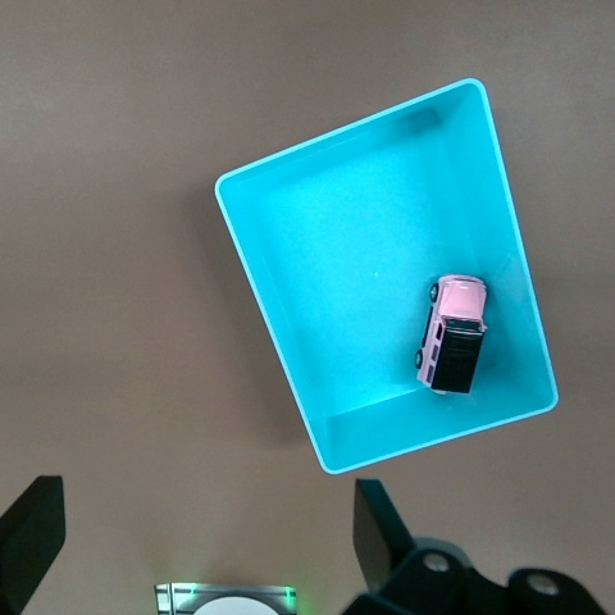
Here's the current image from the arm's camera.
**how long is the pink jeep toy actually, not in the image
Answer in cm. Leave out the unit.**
12.7

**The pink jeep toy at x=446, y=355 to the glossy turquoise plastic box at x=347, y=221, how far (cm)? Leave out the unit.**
17.7

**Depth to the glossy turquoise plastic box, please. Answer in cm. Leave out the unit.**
54.0

